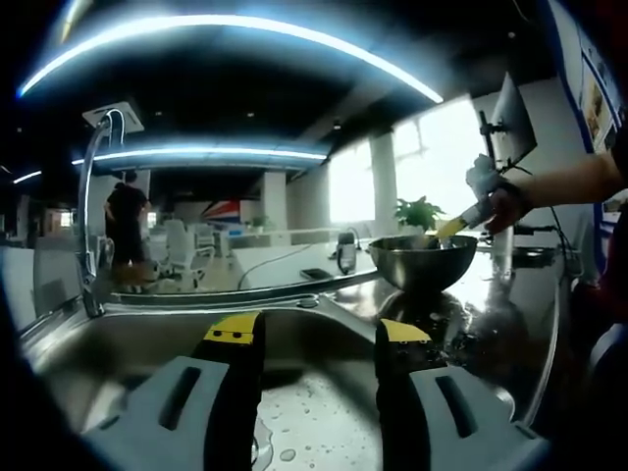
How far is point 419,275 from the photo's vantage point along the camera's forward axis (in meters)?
0.289

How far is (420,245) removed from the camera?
424 mm

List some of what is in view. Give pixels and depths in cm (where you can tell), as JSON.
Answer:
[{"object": "shiny steel bowl", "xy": [422, 260], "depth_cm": 27.9}, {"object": "tall faucet", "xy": [86, 206]}, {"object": "wet steel drainboard", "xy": [491, 314]}, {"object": "sink", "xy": [147, 343]}]
